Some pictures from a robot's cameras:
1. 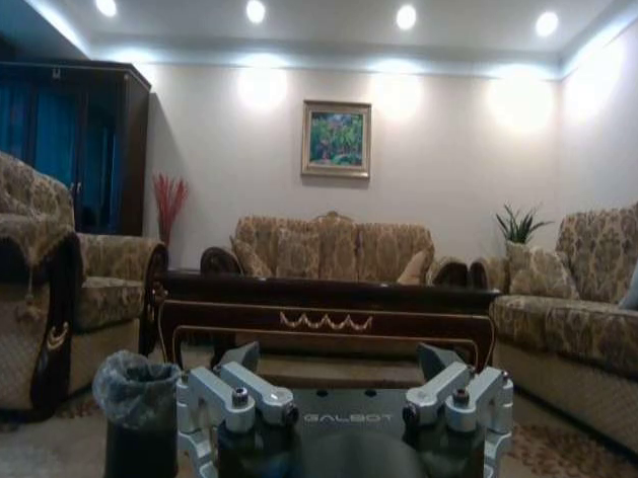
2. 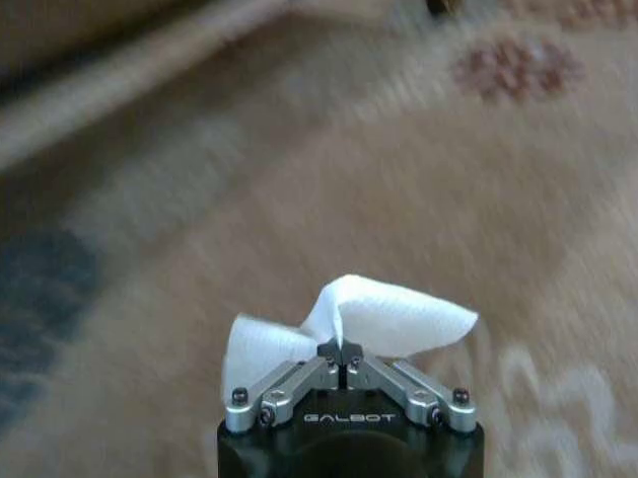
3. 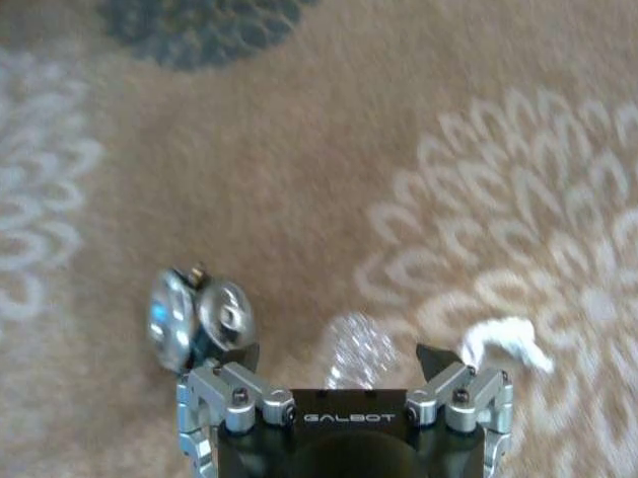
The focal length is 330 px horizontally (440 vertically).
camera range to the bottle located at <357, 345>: 0.30 m.
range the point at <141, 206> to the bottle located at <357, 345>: 0.27 m.
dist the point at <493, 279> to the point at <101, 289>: 0.39 m.
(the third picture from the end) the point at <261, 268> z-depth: 2.95 m.
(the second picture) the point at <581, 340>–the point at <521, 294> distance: 0.06 m.
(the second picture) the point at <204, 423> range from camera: 0.32 m.
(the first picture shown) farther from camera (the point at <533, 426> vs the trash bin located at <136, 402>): The point at <533, 426>.
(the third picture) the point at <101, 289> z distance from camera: 0.33 m.
